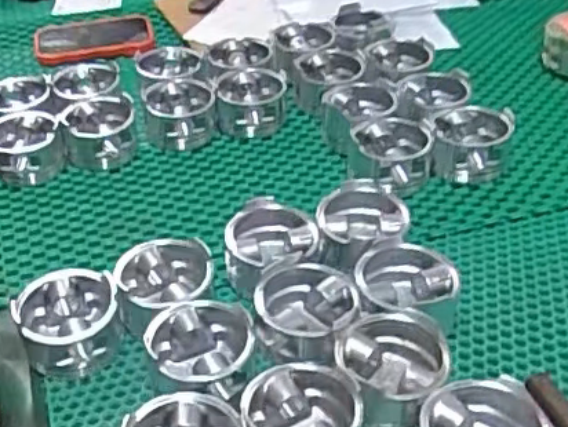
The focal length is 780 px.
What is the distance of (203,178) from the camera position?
0.831 metres

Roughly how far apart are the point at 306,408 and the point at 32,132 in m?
0.453

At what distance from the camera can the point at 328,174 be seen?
32.92 inches

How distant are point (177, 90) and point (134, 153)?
0.104 m

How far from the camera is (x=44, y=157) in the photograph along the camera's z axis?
80.3cm

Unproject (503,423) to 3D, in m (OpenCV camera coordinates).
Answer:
(0.148, 0.143, 0.546)

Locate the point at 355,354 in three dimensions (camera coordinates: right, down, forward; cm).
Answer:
(5.1, 10.3, 57.5)

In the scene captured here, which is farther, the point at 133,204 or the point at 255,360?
the point at 133,204

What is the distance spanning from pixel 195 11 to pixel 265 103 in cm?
30.4

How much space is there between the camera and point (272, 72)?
93.0cm

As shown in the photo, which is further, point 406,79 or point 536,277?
point 406,79

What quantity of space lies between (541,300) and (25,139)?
53.3 cm

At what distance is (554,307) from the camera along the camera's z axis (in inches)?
26.75

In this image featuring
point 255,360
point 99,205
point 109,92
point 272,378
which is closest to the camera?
point 272,378

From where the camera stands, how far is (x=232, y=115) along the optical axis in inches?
33.95

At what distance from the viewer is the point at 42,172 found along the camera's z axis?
31.57 inches

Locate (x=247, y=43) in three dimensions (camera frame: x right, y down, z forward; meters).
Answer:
(-0.045, -0.208, 0.970)

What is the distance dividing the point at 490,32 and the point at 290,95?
15.41 inches

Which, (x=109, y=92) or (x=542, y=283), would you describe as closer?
(x=542, y=283)

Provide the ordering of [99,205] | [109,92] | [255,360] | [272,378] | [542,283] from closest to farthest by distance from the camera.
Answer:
[272,378] → [255,360] → [542,283] → [99,205] → [109,92]

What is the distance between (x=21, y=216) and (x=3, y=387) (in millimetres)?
226

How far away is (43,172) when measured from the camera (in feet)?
2.635

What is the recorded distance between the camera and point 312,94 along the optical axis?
0.914m
